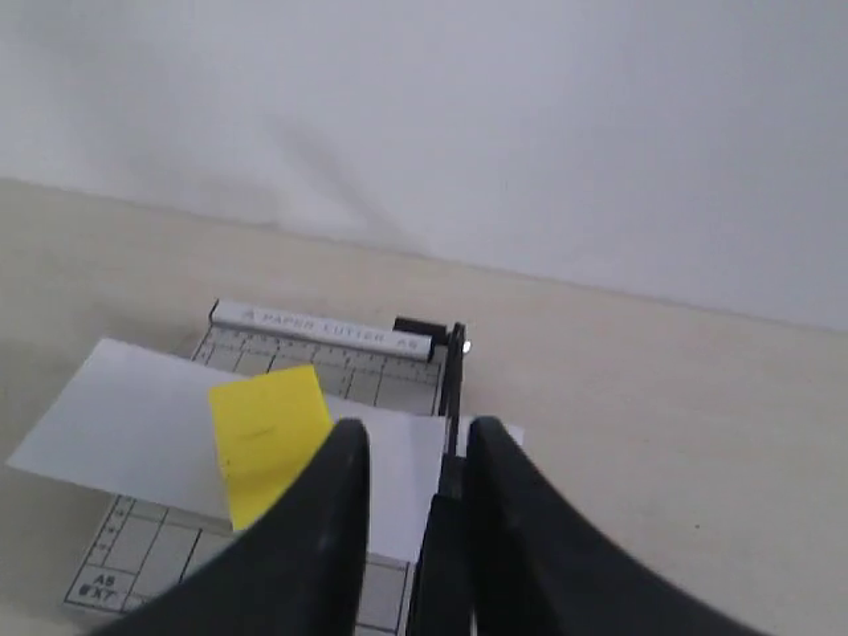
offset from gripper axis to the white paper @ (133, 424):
0.177 meters to the left, 0.150 meters down
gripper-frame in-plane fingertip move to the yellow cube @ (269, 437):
0.078 meters to the left, 0.122 meters down
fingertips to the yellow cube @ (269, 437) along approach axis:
0.198 meters
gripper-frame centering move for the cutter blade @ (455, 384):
0.027 meters to the right, 0.147 meters down
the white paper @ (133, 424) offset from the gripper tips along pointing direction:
0.258 meters
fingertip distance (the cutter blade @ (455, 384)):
0.335 meters
